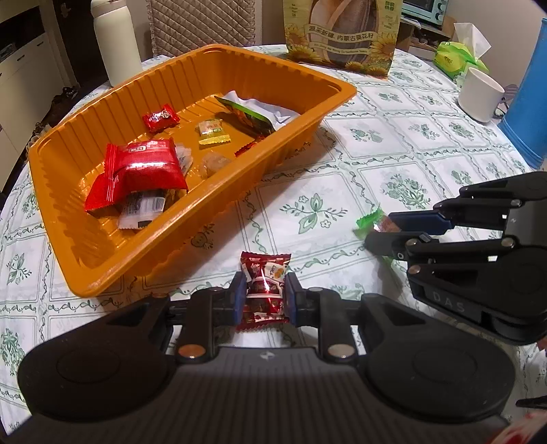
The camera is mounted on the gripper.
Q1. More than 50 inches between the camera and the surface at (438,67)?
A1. no

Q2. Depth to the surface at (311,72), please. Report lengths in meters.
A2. around 0.226 meters

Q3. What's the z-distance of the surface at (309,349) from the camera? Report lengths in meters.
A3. around 0.061 meters

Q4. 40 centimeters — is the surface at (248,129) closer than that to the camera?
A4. yes

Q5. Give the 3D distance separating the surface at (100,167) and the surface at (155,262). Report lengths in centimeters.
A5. around 15.4 centimeters

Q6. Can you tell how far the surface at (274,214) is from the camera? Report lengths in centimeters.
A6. around 20.2 centimeters

